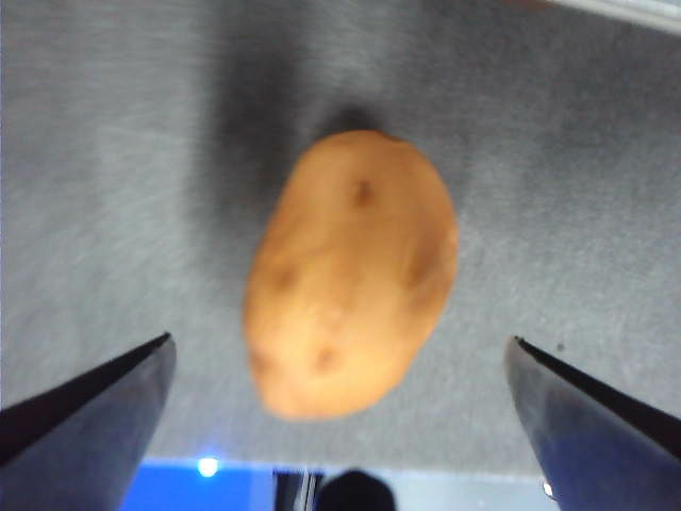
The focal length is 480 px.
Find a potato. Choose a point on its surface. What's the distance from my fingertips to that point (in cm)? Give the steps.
Where the fingertips would meet: at (348, 346), depth ~ 13.4 cm
Potato: at (351, 279), depth ~ 13.2 cm
Ahead = object depth - fingertip depth = 13.2 - 13.4 = -0.2 cm
Right of the fingertips ~ 0.1 cm
Down from the fingertips ~ -1.9 cm
Straight-line distance = sqrt(ahead**2 + right**2 + down**2) = sqrt((-0.2)**2 + 0.1**2 + (-1.9)**2) = 1.9 cm
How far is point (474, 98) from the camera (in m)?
0.177
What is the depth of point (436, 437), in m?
0.215
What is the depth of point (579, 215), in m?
0.193
